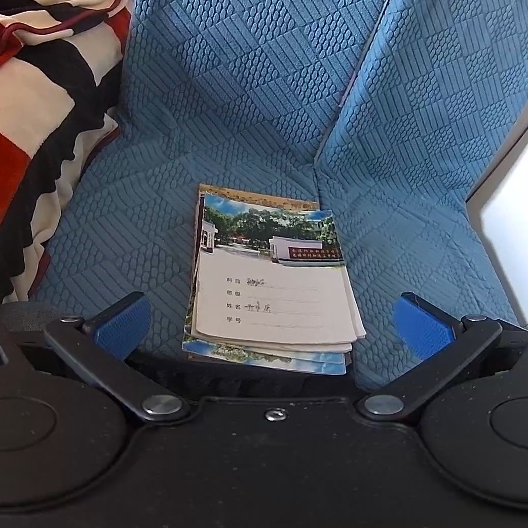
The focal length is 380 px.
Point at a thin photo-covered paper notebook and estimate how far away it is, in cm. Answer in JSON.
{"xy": [272, 299], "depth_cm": 40.7}
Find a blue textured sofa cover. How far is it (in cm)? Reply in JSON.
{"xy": [264, 15], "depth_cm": 49.8}
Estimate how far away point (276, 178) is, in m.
0.615
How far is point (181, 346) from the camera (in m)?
0.375
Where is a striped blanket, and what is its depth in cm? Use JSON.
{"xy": [2, 17], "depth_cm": 30.8}
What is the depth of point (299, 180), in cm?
62.9
